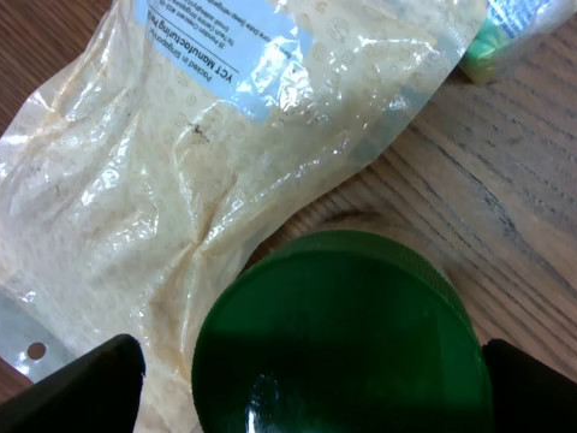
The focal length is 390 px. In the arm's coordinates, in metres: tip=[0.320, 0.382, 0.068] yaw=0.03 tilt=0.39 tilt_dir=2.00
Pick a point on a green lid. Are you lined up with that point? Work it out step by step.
Green lid: pixel (337, 350)
Going straight down, the gripper lands at: (317, 358)
Error right in the image ≈ 0.006 m
Error up in the image ≈ 0.007 m
Image right, in the arm's axes = (cos(yaw), sin(yaw)) = (cos(0.03), sin(0.03)) = (1.000, 0.030)
Image up, in the arm's axes = (-sin(yaw), cos(yaw)) = (-0.030, 1.000)
Move = error right · image right + error up · image up = 0.006 · (1.000, 0.030) + 0.007 · (-0.030, 1.000) = (0.006, 0.007) m
New position = tip + move = (0.320, 0.382) + (0.006, 0.007) = (0.326, 0.389) m
Length of the move = √(0.006² + 0.007²) = 0.009 m
Lined up (within 0.02 m)? 0.009 < 0.02, so yes
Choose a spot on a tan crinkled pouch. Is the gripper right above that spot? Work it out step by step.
Tan crinkled pouch: pixel (227, 102)
Going straight down, the gripper lands at: (317, 358)
Error right in the image ≈ -0.036 m
Error up in the image ≈ 0.069 m
Image right, in the arm's axes = (cos(yaw), sin(yaw)) = (cos(0.03), sin(0.03)) = (1.000, 0.030)
Image up, in the arm's axes = (-sin(yaw), cos(yaw)) = (-0.030, 1.000)
Move = error right · image right + error up · image up = -0.036 · (1.000, 0.030) + 0.069 · (-0.030, 1.000) = (-0.038, 0.068) m
New position = tip + move = (0.320, 0.382) + (-0.038, 0.068) = (0.282, 0.450) m
Length of the move = √((-0.038)² + 0.068²) = 0.078 m
Lined up (within 0.02 m)? 0.078 ≥ 0.02, so no
